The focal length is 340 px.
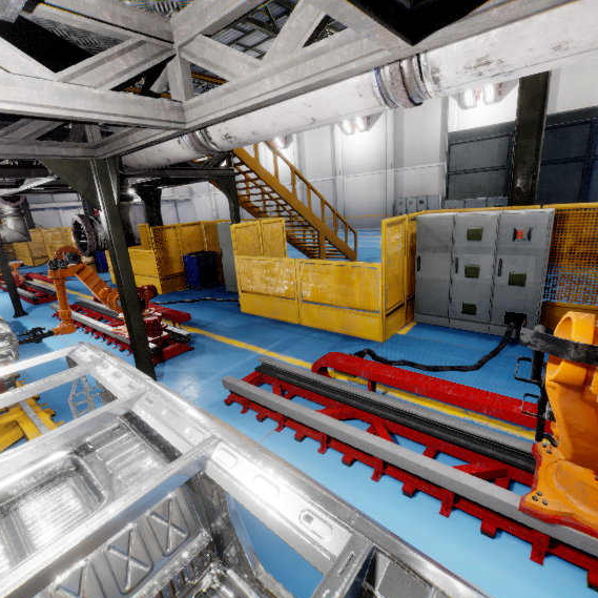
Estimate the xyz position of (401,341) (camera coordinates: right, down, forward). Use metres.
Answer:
(1.93, 0.79, 6.39)

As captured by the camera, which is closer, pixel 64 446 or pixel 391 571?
pixel 391 571

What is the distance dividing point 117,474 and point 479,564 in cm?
270

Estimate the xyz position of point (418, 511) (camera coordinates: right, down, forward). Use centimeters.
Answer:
(105, 187, 299)

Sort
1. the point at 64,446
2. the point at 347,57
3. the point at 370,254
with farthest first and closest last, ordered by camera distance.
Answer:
the point at 370,254
the point at 64,446
the point at 347,57

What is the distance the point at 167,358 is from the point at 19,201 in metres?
6.46

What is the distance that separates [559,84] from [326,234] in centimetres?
1553

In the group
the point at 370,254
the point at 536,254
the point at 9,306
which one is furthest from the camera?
the point at 370,254

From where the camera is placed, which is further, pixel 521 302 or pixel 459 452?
pixel 521 302

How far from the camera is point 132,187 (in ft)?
34.0

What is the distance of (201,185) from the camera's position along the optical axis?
36.8 meters

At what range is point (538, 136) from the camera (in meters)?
6.46

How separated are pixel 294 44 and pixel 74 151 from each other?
129 inches

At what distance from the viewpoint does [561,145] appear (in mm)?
10631

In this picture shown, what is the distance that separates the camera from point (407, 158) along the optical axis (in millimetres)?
22723

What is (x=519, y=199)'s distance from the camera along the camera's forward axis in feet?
22.6

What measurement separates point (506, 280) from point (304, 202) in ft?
80.1

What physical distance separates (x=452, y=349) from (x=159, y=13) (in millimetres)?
5894

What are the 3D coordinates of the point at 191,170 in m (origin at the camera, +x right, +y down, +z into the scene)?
(-2.42, -2.89, 7.51)

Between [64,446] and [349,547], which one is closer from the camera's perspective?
[349,547]

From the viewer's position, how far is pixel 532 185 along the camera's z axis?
6712 mm

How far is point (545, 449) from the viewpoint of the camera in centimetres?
296

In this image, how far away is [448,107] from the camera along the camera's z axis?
20318 millimetres
